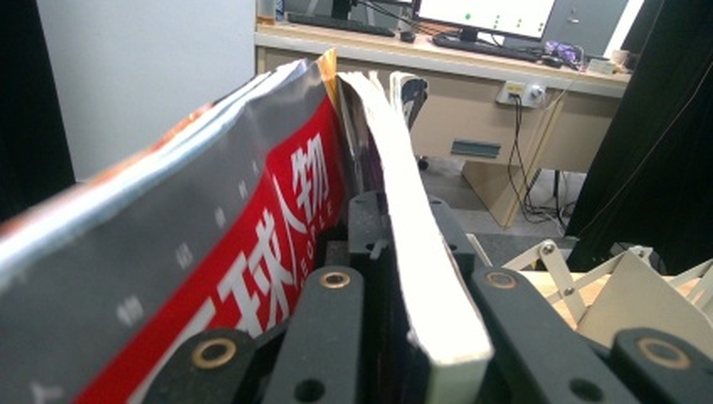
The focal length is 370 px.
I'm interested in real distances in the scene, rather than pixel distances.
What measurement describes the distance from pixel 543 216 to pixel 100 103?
2.106 m

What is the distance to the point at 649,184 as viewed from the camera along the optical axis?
4.345ft

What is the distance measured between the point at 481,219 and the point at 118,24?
169.9cm

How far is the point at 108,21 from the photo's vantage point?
1169 mm

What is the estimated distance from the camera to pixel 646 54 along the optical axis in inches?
46.82

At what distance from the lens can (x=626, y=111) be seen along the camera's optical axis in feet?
4.141

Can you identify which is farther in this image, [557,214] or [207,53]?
[557,214]

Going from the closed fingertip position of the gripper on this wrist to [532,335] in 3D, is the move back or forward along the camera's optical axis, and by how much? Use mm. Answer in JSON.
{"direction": "back", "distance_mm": 56}

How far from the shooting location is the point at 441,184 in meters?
2.138

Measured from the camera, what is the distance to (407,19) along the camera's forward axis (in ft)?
5.436

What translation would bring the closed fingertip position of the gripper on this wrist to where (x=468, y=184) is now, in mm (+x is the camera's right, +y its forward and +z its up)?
(655, 2069, 115)

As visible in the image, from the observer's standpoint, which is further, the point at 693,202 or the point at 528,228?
the point at 528,228

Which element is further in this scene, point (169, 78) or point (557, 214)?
point (557, 214)

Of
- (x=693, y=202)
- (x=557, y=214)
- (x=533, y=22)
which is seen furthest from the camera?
(x=557, y=214)

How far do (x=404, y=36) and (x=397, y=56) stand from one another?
0.672 ft

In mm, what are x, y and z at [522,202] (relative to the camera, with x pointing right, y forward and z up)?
(809, 1786, -3)

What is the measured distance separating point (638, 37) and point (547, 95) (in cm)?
82.2

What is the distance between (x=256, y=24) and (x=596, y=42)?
2430mm

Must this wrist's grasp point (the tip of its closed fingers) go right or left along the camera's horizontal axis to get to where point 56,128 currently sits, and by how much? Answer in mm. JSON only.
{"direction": "left", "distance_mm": 1027}

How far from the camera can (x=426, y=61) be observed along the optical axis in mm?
1357

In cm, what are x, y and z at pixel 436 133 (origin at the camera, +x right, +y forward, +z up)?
(33.3, 153.8, 28.8)

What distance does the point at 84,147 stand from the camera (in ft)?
4.559

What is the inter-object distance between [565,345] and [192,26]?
4.648ft

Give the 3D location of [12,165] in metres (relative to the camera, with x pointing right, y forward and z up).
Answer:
(-1.085, 1.142, 0.115)

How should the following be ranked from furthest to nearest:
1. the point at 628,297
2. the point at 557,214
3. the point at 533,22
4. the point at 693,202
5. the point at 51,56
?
1. the point at 557,214
2. the point at 533,22
3. the point at 693,202
4. the point at 51,56
5. the point at 628,297

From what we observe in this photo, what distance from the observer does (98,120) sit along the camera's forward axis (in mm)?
1340

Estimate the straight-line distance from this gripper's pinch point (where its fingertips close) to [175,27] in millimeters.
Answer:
1373
